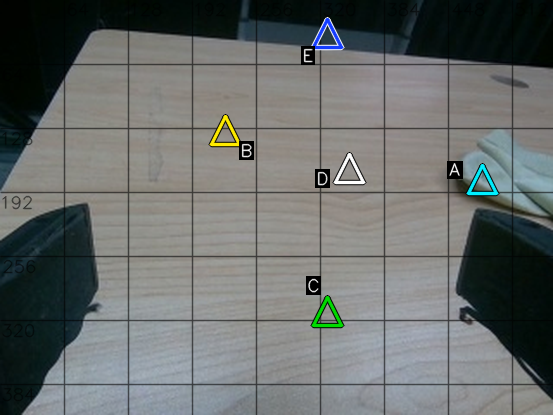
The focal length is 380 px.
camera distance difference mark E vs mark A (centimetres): 123.5
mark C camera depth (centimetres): 16.5
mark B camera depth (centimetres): 28.8
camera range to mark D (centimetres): 27.1
